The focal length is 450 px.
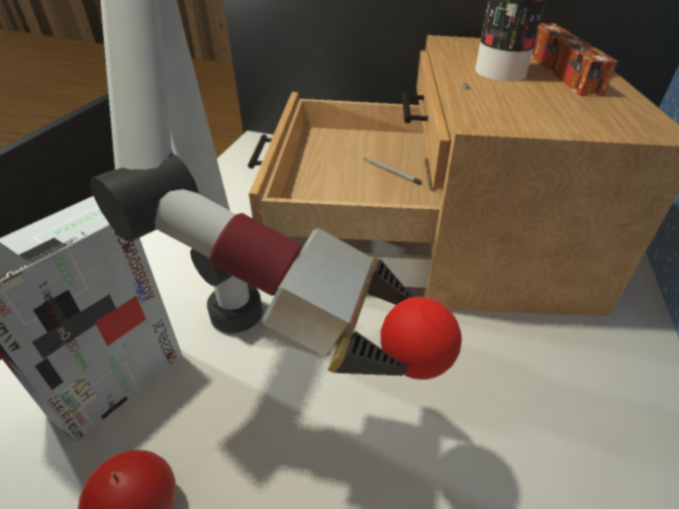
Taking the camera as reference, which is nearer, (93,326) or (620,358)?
(93,326)

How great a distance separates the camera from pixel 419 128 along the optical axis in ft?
2.898

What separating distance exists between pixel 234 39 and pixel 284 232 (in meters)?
0.589

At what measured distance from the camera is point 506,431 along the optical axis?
0.518 m

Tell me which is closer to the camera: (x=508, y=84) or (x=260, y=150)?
(x=508, y=84)

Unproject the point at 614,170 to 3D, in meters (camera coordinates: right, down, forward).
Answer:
(0.323, -0.099, 0.500)

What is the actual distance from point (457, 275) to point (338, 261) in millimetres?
286

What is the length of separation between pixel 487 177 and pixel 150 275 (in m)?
0.400

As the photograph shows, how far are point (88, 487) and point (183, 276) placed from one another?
35.6 centimetres

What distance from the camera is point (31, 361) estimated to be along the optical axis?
443 mm

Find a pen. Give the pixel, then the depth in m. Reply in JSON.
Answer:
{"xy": [393, 171], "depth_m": 0.762}

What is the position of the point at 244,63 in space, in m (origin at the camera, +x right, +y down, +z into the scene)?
(-0.211, -0.428, 1.027)

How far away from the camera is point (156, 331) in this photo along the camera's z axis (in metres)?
0.557

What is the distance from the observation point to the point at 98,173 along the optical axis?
102.5 centimetres

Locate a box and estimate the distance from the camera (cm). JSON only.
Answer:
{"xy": [573, 61], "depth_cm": 60.1}

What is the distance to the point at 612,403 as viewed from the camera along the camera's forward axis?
21.34 inches

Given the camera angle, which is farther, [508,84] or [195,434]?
[508,84]

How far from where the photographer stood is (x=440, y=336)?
363mm

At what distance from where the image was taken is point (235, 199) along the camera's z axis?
899 millimetres
